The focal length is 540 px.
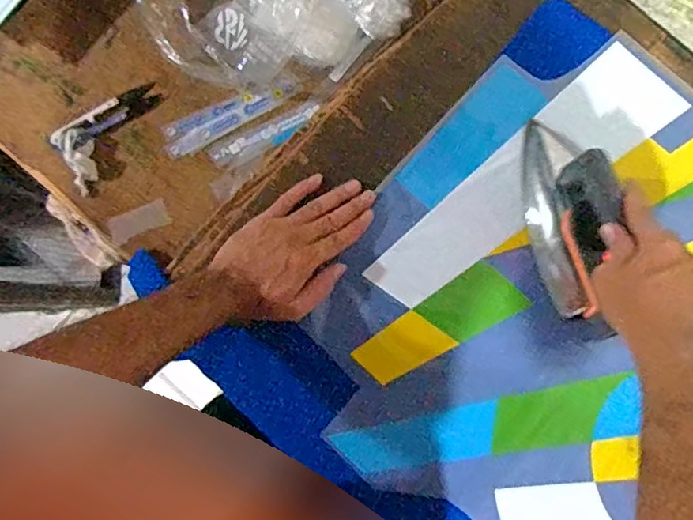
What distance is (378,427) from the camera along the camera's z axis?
55.0cm

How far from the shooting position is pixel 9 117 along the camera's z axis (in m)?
0.599

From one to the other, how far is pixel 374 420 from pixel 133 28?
0.496 metres

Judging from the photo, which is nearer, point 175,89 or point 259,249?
point 259,249

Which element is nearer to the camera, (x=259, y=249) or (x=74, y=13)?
(x=259, y=249)

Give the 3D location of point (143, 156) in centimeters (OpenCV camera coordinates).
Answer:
(-22.1, -11.4, 60.3)

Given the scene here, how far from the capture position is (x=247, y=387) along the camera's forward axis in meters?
0.527

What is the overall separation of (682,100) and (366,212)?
376mm

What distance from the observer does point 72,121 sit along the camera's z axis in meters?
0.597

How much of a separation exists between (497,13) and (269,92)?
0.894ft

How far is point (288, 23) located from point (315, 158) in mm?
148

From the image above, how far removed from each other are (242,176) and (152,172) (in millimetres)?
97

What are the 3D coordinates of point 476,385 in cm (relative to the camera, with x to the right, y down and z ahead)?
(13.2, 12.4, 55.0)

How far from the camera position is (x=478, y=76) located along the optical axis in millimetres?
577

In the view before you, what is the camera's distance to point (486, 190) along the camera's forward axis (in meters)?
0.570

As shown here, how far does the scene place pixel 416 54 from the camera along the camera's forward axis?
585 millimetres

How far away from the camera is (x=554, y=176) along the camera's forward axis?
0.541m

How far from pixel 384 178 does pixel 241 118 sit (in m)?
0.182

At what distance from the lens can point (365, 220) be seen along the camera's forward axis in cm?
55.8

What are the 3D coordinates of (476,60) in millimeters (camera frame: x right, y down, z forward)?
(144, -221, 578)

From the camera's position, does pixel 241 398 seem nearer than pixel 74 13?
Yes
